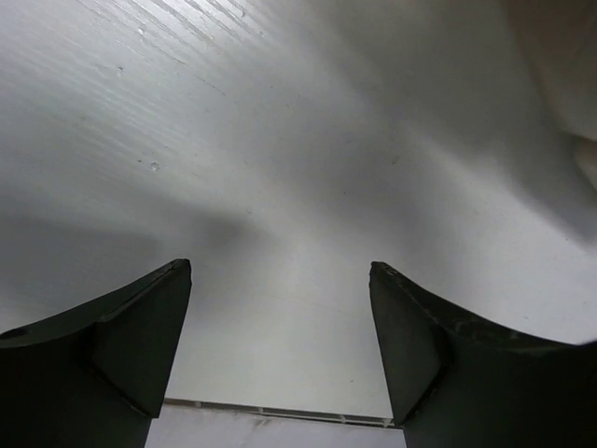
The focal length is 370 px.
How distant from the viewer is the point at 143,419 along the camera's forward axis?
104mm

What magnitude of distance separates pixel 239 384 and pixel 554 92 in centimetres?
29.8

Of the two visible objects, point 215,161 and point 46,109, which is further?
point 215,161

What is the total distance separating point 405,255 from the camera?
27.5cm

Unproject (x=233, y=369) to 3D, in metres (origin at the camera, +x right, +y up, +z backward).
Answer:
(-0.039, -0.096, -0.247)

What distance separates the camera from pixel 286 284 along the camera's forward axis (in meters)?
0.236

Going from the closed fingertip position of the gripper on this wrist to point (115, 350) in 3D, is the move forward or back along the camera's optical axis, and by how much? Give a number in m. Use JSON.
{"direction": "back", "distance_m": 0.062}

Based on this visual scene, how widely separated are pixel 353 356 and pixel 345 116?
0.193 metres

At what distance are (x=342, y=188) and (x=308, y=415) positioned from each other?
7.89 inches

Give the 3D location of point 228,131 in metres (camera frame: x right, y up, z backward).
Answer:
(-0.031, 0.047, -0.179)

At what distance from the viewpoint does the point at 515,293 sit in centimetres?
37.5

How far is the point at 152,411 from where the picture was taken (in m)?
0.110

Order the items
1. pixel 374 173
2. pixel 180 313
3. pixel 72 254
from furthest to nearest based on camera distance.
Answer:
pixel 374 173 → pixel 72 254 → pixel 180 313

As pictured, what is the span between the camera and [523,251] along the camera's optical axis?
346 millimetres

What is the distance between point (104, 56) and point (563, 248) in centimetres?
43.9

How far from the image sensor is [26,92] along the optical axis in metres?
0.140

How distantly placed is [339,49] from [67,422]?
186 millimetres

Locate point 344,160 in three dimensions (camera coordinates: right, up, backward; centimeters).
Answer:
(3.1, 4.0, -21.5)

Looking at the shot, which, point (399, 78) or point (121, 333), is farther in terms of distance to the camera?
point (399, 78)

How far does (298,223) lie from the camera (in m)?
0.220

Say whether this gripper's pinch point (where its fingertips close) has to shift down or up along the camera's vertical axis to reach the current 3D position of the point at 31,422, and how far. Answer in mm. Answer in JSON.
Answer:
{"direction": "down", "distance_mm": 18}

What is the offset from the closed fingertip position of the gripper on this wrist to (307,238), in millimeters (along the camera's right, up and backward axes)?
(15, 10, -78)

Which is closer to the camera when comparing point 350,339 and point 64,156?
point 64,156

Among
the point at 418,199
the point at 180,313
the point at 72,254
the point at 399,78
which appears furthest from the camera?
the point at 418,199

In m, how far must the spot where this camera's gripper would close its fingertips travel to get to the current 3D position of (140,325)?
0.061

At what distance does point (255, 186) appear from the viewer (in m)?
0.198

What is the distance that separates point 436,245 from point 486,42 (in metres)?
0.142
